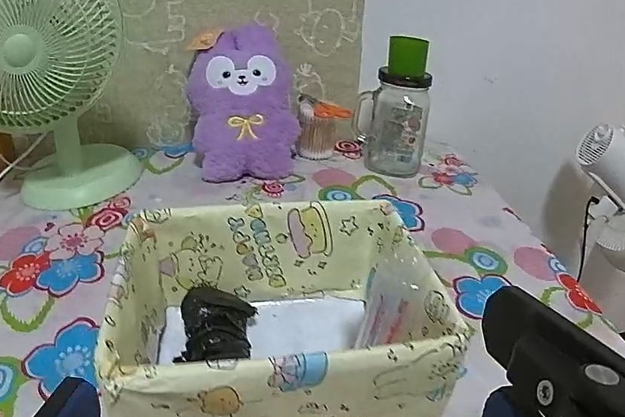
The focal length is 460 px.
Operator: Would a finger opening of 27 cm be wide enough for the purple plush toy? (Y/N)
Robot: Y.
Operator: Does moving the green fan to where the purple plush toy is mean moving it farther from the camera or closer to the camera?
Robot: Farther.
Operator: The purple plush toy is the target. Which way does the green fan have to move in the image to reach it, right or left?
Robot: Right.
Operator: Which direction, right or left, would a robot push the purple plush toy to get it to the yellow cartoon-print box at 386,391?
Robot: Right.
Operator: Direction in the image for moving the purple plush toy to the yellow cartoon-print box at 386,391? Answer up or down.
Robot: Down.
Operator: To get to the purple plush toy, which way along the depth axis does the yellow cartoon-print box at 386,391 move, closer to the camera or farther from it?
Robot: Farther.
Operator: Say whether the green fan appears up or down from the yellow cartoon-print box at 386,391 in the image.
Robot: Up.
